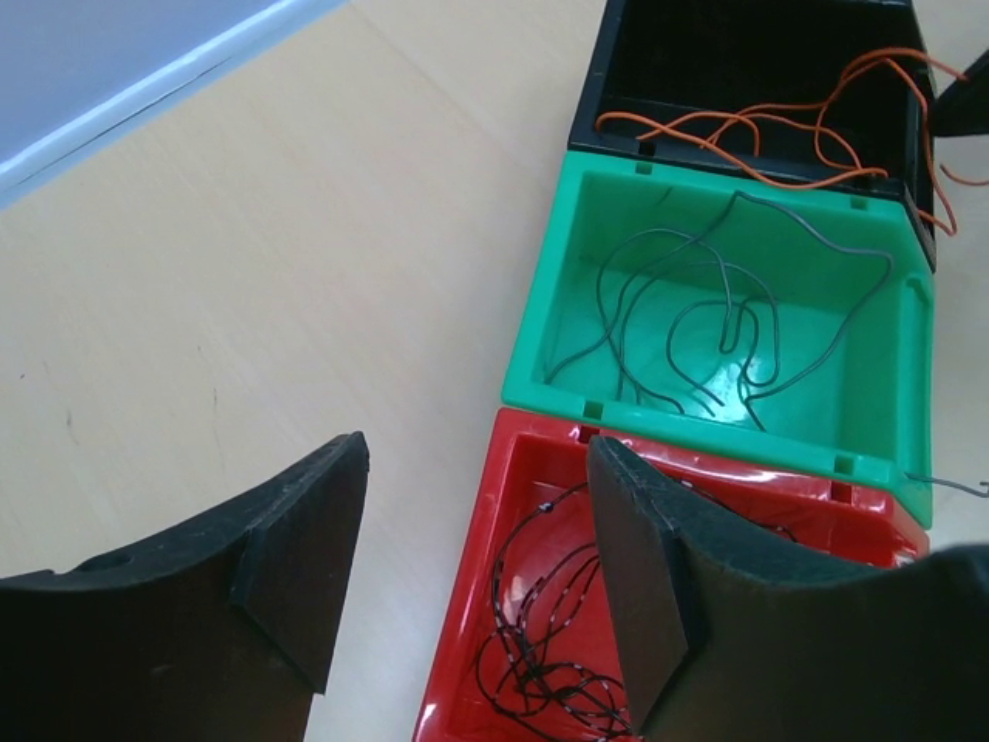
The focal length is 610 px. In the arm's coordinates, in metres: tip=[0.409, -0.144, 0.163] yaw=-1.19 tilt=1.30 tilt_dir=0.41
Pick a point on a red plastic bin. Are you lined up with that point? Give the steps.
Red plastic bin: pixel (536, 455)
Going straight down, the gripper lands at: (501, 506)
Offset right in the image ~ 0.012 m
Offset up in the image ~ 0.023 m
Image right, in the arm's axes = (cos(yaw), sin(yaw)) = (cos(-1.19), sin(-1.19)) = (0.372, -0.928)
Image up, in the arm's axes = (-sin(yaw), cos(yaw)) = (0.928, 0.372)
Move = offset right * image right + offset up * image up = 0.012 * (0.372, -0.928) + 0.023 * (0.928, 0.372) = (0.026, -0.003) m
Goal = tip + move = (0.409, -0.144) + (0.026, -0.003) = (0.435, -0.147) m
Distance to move = sqrt(0.026**2 + (-0.003)**2) = 0.026 m
Lined up (within 0.02 m)? 0.026 >= 0.02, so no
